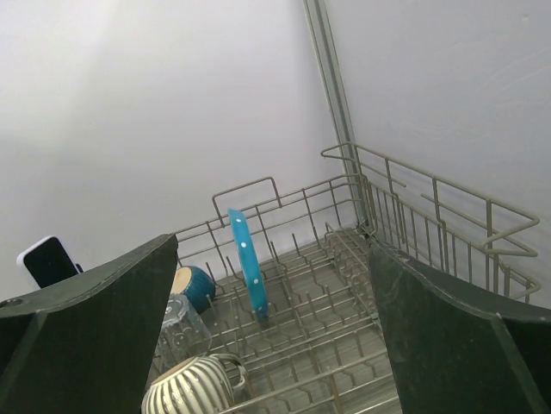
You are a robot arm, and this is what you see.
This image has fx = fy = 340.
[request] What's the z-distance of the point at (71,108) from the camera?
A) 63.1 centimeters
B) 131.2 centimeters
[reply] A
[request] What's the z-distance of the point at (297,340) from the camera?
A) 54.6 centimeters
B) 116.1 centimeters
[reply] A
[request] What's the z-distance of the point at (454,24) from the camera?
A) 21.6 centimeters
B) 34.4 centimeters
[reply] B
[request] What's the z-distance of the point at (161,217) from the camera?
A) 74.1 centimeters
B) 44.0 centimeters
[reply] A
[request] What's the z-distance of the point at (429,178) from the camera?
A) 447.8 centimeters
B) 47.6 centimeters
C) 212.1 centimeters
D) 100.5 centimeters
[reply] B
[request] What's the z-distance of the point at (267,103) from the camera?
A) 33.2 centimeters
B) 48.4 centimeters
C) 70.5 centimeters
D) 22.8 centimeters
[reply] C
